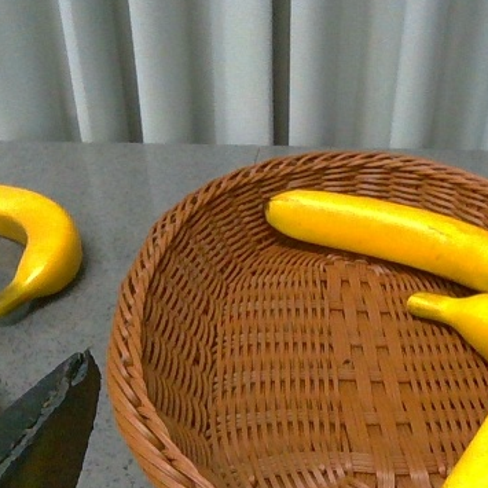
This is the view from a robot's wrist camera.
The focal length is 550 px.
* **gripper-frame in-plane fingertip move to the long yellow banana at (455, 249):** Right by 112 mm, down by 105 mm.
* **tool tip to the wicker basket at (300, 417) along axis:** 116 mm.
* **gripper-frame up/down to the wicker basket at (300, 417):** Down by 144 mm.
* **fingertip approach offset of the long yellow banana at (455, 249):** 213 mm.
